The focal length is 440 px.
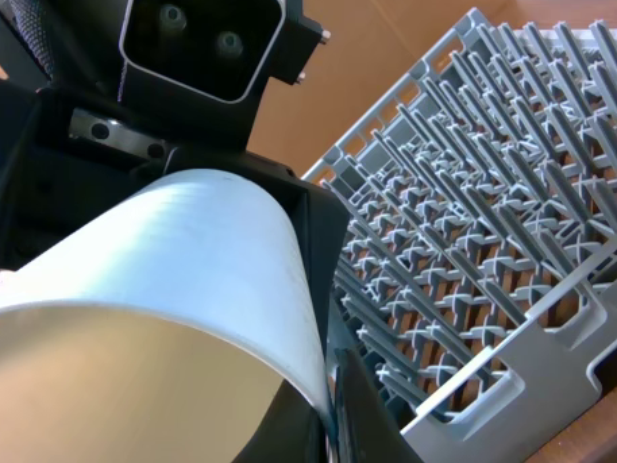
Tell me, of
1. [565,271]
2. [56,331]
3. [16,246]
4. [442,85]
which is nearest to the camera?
[56,331]

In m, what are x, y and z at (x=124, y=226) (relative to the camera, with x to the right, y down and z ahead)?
(-0.037, -0.001, 0.089)

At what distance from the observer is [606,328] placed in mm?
281

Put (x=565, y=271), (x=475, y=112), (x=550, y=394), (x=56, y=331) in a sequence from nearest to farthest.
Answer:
(x=56, y=331)
(x=550, y=394)
(x=565, y=271)
(x=475, y=112)

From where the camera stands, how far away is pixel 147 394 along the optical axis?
0.12m

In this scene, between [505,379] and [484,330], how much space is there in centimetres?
8.6

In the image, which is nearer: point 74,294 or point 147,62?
point 74,294

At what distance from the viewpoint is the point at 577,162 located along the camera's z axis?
42.1 centimetres

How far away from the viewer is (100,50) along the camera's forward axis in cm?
16.0

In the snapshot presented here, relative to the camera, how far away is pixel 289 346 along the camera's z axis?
7.4 centimetres

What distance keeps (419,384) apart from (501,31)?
44.5cm

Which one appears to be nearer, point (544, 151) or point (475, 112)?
point (544, 151)

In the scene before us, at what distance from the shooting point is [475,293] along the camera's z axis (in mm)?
425

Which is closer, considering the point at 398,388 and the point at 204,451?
the point at 204,451

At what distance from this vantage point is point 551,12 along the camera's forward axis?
67.5cm

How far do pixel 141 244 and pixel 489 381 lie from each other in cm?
28.9

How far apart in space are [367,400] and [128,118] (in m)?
0.13

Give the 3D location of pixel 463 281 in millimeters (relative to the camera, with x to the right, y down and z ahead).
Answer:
(155, 50, 433)

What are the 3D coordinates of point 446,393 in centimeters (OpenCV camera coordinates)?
(8.9, 10.5, 28.1)

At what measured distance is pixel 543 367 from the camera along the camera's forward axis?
284 millimetres

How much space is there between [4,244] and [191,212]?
0.228 ft

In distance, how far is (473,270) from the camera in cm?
37.8

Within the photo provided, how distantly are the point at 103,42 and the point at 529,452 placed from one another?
1.186 ft
